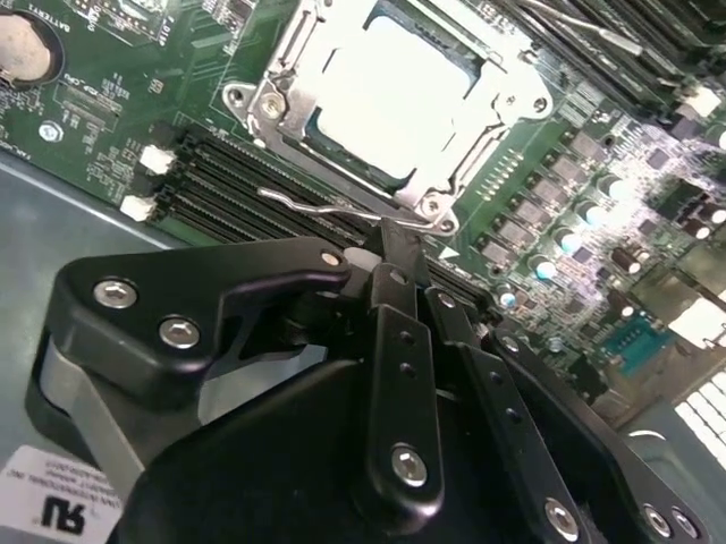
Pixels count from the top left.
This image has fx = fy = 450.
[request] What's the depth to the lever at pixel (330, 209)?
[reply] about 18.1 centimeters
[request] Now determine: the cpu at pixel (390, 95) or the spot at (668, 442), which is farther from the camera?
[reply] the spot at (668, 442)
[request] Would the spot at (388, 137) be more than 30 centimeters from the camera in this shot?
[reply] nope
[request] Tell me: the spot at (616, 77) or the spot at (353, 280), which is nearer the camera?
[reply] the spot at (353, 280)
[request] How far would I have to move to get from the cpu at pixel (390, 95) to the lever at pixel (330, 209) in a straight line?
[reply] about 5.0 centimeters
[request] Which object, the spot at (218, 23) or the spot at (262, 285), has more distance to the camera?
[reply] the spot at (218, 23)
